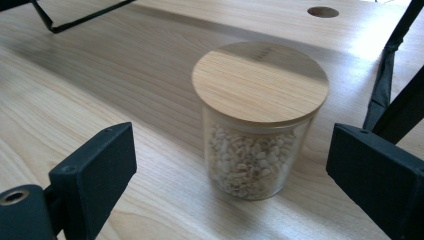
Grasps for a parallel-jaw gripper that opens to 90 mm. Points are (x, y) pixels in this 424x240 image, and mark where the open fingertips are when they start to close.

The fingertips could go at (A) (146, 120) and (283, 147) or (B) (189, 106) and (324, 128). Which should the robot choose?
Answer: B

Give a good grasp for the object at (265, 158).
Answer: [[182, 105], [331, 124]]

